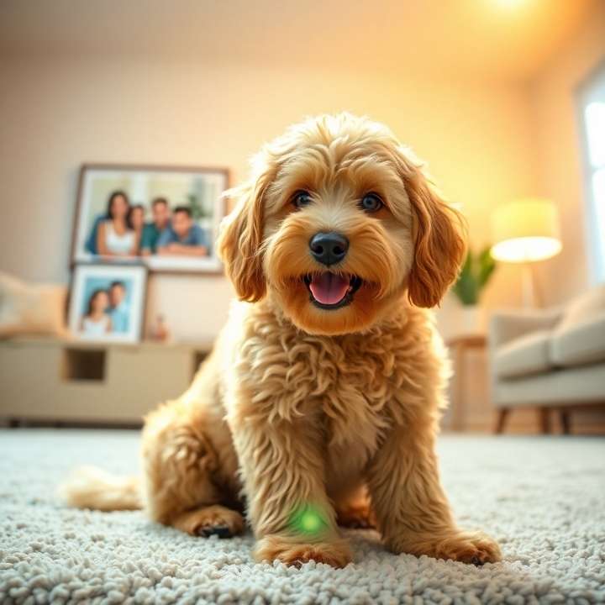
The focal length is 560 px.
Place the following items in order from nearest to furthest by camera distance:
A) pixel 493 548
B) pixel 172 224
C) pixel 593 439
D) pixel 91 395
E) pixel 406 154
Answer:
pixel 493 548 < pixel 406 154 < pixel 593 439 < pixel 91 395 < pixel 172 224

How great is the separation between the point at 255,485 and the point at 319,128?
744 mm

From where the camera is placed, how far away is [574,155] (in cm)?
607

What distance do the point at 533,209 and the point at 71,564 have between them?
17.4 feet

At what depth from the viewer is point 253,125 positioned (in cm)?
655

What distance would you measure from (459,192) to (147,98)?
385 cm

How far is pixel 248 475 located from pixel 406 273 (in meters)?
0.52

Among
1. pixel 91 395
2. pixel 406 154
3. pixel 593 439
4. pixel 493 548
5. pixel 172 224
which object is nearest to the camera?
pixel 493 548

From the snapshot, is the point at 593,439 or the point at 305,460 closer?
the point at 305,460

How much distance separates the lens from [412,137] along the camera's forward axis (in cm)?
660

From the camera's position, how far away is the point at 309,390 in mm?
1073

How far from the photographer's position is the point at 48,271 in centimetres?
619

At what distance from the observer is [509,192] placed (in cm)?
666

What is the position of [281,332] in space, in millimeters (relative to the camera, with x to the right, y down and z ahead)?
(-43, 62, 1149)

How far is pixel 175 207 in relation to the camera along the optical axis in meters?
6.27

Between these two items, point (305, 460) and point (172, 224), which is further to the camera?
point (172, 224)

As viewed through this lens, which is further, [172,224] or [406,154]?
[172,224]

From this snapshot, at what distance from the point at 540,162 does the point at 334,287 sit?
21.3ft

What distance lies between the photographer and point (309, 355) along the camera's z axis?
3.61ft

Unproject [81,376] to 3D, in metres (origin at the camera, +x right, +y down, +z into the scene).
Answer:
(-2.16, 0.72, 5.45)

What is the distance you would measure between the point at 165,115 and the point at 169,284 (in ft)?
6.67

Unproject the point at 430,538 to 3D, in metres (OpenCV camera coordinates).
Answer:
(0.24, 0.44, 1.04)

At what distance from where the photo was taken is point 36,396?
16.1 feet
